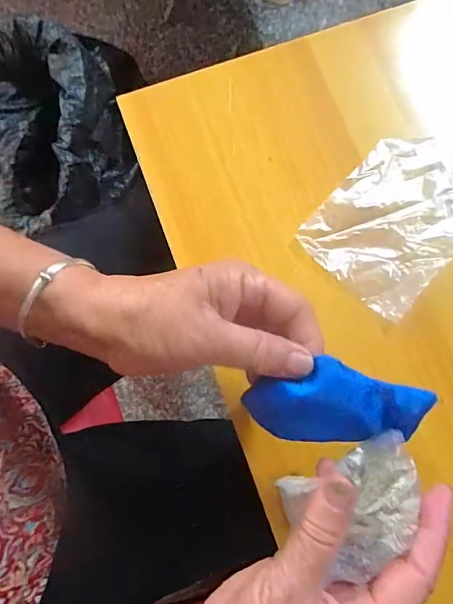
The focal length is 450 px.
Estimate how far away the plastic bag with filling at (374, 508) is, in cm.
23.7
